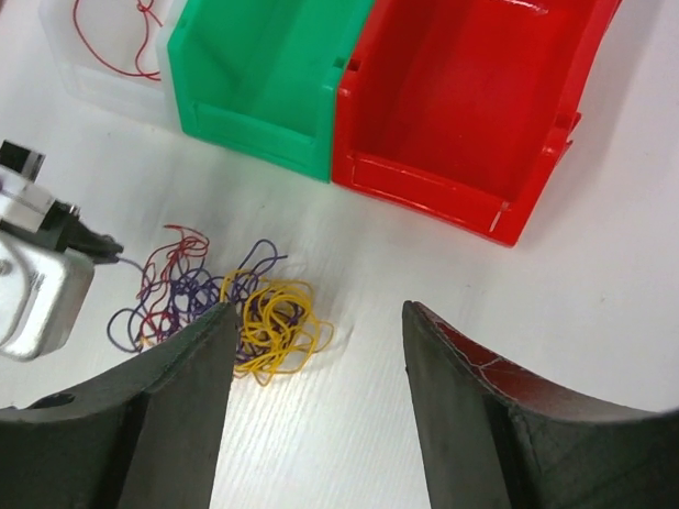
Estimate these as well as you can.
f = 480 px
Query: After going 20 centimetres forward, am I still short of the green tray at 260,43? Return JSON.
Result: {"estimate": true}
Query: On which side, left or right, of the fingers is the red plastic tray at 470,63? Return JSON.
Result: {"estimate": "right"}
Query: After a 18 centimetres push forward along its pointing axis, is the end effector still shy of the red plastic tray at 470,63? Return JSON.
Result: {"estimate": true}
